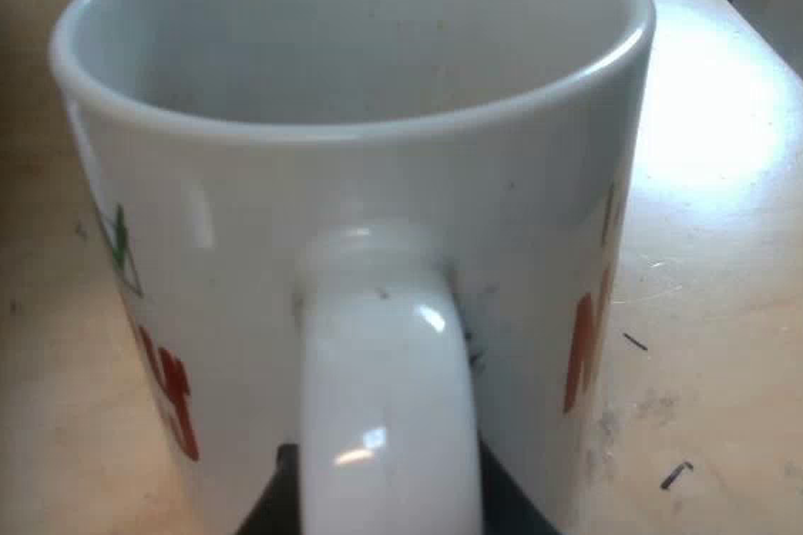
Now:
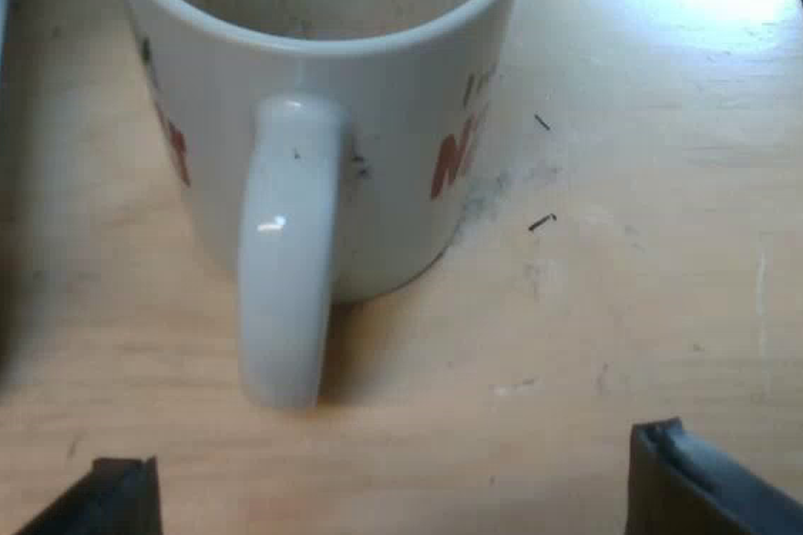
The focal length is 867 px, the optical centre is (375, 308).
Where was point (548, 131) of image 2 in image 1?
[646, 352]
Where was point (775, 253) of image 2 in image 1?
out of view
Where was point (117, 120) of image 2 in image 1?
[96, 410]
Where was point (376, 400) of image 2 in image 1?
out of view
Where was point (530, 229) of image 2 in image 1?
[663, 488]
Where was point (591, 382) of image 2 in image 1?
out of view
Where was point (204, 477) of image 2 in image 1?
out of view
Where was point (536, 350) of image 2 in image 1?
out of view
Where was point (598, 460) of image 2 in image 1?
out of view
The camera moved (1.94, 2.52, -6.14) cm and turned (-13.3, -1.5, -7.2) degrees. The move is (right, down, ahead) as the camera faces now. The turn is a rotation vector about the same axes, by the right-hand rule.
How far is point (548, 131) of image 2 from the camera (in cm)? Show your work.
Same point in image 1: (646, 352)
Lens distortion: small
Corrected for the turn = (646, 352) rotated by (13.3, 1.5, 7.2) degrees = (679, 185)
Shift in x = 679 − 548 = 131 px
Pixels from centre = 679 − 375 = 304 px
Depth = (focal length × move right − pixels from centre × move ahead) ÷ shift = (867 × 1.94 − 304 × (-6.14)) ÷ 131 = (1681.98 − (-1866.56)) ÷ 131 = 3548.54 ÷ 131 = 27.1 cm
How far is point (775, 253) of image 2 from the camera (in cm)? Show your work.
Same point in image 1: out of view, so can't triangulate
Estimated depth ≈ 25.6 cm
